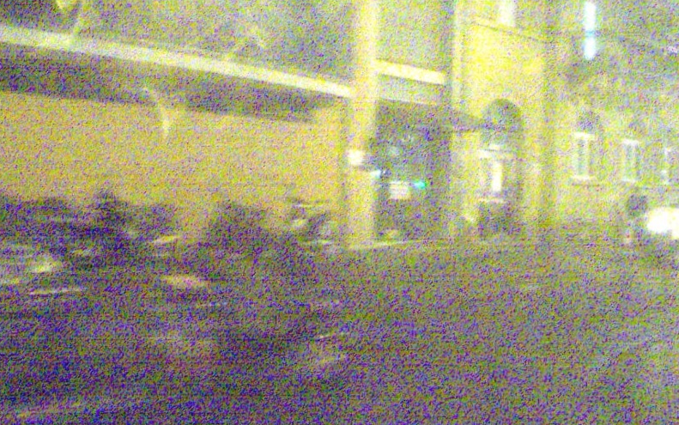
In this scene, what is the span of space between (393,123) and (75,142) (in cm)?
887

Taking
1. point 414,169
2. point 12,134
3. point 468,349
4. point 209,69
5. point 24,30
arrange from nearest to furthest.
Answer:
point 468,349, point 24,30, point 12,134, point 209,69, point 414,169

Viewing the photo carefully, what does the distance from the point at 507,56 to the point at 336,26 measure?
7.44m

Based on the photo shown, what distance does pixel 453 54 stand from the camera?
21.4m

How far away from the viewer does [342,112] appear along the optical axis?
59.0ft

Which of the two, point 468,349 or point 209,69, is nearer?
point 468,349

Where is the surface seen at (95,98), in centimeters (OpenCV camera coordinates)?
(-382, -175, 1305)

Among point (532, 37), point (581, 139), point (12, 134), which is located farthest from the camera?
point (581, 139)

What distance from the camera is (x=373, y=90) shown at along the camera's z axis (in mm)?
18760

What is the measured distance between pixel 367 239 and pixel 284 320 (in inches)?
488

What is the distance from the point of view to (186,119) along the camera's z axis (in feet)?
47.9

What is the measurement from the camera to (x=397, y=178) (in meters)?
19.9

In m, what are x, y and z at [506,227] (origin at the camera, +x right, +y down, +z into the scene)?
(4.22, 0.38, 24.05)

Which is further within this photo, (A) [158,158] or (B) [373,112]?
(B) [373,112]

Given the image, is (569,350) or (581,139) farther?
(581,139)

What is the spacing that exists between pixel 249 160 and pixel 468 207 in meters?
7.55

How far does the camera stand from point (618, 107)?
89.2ft

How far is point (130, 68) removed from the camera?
44.7ft

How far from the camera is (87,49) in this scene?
38.6 ft

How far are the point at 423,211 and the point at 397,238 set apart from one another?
3.98ft

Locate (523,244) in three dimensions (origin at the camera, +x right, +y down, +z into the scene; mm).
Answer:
(3829, 649, 19788)

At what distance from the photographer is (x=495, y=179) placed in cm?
2329

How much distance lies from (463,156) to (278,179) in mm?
6428
